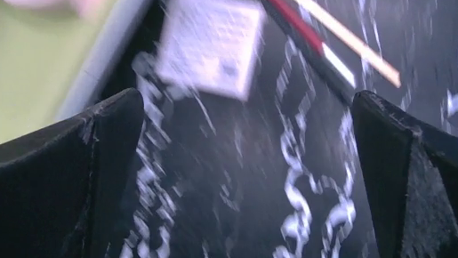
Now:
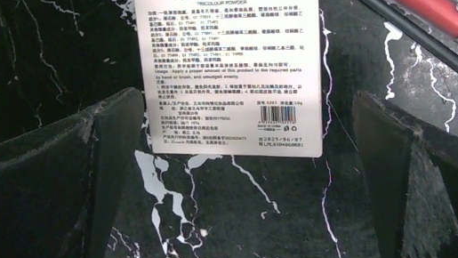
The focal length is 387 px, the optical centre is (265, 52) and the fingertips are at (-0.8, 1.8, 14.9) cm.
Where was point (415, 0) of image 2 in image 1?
[306, 33]
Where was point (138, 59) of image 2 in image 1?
[162, 29]
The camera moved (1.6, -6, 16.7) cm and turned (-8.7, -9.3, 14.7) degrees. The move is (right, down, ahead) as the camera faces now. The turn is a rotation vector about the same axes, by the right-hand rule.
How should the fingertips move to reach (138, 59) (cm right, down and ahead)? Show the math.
Match in image 1: (162, 29)
Lens distortion: small
Without the rotation = (162, 29) rotated by (8.7, 9.3, -14.7) degrees = (216, -10)
Disparity in x = 216 − 138 = 78 px
Pixels from centre = 216 − 265 = -49 px
Depth = (focal length × move right − pixels from centre × move ahead) / disparity = (387 × 1.6 − (-49) × 16.7) / 78 = (619.2 − (-818.3)) / 78 = 1437.5 / 78 = 18.4 cm
Right of the camera = (x − centre x) × depth / focal length = (138 − 265) × 18.4 / 387 = -6.0 cm
Down from the camera = (y − centre y) × depth / focal length = (59 − 52) × 18.4 / 387 = 0.3 cm
Offset = (right, down, depth) − fingertips = (-6.0, 0.3, 18.4) − (-0.8, 1.8, 14.9) = (-5.2, -1.5, 3.5) cm
Between the fingers? no
